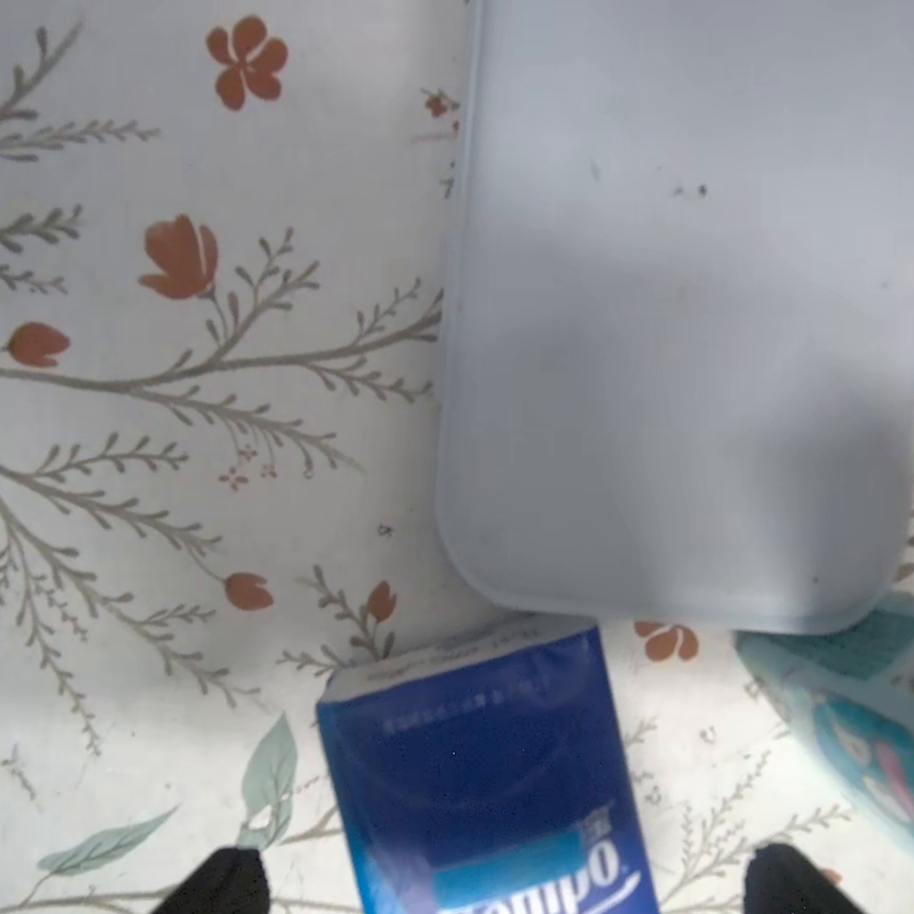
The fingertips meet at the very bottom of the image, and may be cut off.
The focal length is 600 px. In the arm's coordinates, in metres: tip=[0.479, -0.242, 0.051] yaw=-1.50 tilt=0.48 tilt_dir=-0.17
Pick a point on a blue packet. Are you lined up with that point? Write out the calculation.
Blue packet: at (469, 732)
Spot straight below the gripper: (487, 845)
Gap right in the picture ≈ -0.003 m
Gap up in the picture ≈ 0.018 m
Picture right, in the arm's axes = (cos(yaw), sin(yaw)) = (cos(-1.50), sin(-1.50)) = (0.071, -0.997)
Picture up, in the arm's axes = (-sin(yaw), cos(yaw)) = (0.997, 0.071)
Move = gap right * picture right + gap up * picture up = -0.003 * (0.071, -0.997) + 0.018 * (0.997, 0.071) = (0.018, 0.004) m
Goal = tip + move = (0.479, -0.242) + (0.018, 0.004) = (0.497, -0.238) m
Length of the move = sqrt(0.018^2 + 0.004^2) = 0.018 m
Lined up (within 0.02 m)? 0.018 < 0.02, so yes
